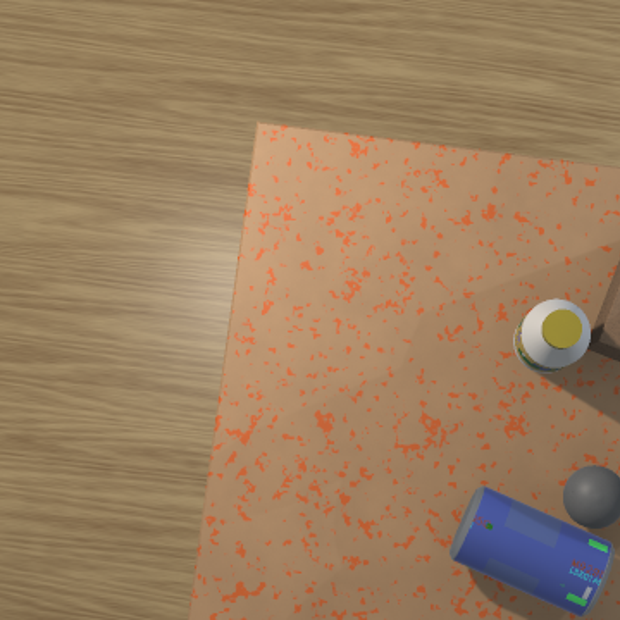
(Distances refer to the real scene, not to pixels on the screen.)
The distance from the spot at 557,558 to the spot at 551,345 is 7.0 inches.
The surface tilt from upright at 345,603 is 90°.
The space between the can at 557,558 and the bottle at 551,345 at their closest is 4.2 inches.
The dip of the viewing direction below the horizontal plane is 83°.
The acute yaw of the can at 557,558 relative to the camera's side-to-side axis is 24°.
